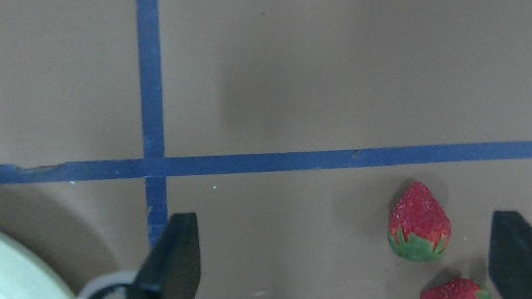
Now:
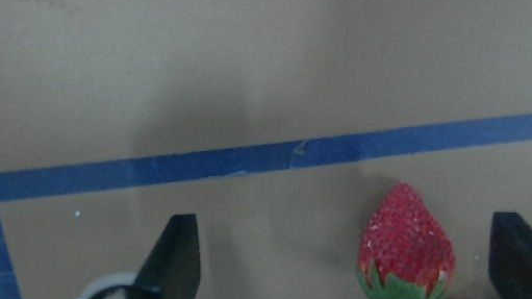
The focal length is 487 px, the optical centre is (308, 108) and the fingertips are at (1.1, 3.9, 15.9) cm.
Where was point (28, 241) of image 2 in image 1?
[182, 204]
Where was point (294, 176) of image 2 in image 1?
[350, 172]
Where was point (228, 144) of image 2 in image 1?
[311, 148]
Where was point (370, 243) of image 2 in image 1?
[398, 216]
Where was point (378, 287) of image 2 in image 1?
[403, 242]
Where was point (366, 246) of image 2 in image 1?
[396, 217]
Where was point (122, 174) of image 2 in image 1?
[245, 164]
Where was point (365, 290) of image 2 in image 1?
[394, 246]
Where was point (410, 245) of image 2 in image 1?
[424, 217]
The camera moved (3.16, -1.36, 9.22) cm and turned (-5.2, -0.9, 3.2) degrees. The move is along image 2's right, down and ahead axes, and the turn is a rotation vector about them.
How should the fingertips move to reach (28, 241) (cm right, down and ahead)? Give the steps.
In image 1: (182, 204)
Lens distortion: small
Corrected for the turn = (182, 204) rotated by (5.2, 0.9, -3.2) degrees = (196, 165)
Parallax in x = 196 - 28 = 168 px
Pixels from centre = 196 - 308 = -112 px
Depth = (focal length * move right - pixels from centre * move ahead) / parallax = (487 * 3.16 - (-112) * 9.22) / 168 = (1538.92 - (-1032.64)) / 168 = 2571.56 / 168 = 15.3 cm
Right of the camera = (x - centre x) * depth / focal length = (28 - 308) * 15.3 / 487 = -8.8 cm
Down from the camera = (y - centre y) * depth / focal length = (241 - 108) * 15.3 / 487 = 4.2 cm
From the fingertips = (right, down, depth) - fingertips = (-8.8, 4.2, 15.3) - (1.1, 3.9, 15.9) = (-9.9, 0.3, -0.6) cm
Between the fingers? no
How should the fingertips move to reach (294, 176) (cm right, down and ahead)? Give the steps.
In image 1: (350, 172)
Lens distortion: small
Corrected for the turn = (350, 172) rotated by (5.2, 0.9, -3.2) degrees = (360, 125)
Parallax in x = 360 - 294 = 66 px
Pixels from centre = 360 - 308 = 52 px
Depth = (focal length * move right - pixels from centre * move ahead) / parallax = (487 * 3.16 - 52 * 9.22) / 66 = (1538.92 - 479.44) / 66 = 1059.48 / 66 = 16.1 cm
Right of the camera = (x - centre x) * depth / focal length = (294 - 308) * 16.1 / 487 = -0.5 cm
Down from the camera = (y - centre y) * depth / focal length = (176 - 108) * 16.1 / 487 = 2.2 cm
From the fingertips = (right, down, depth) - fingertips = (-0.5, 2.2, 16.1) - (1.1, 3.9, 15.9) = (-1.6, -1.7, 0.2) cm
Between the fingers? maybe
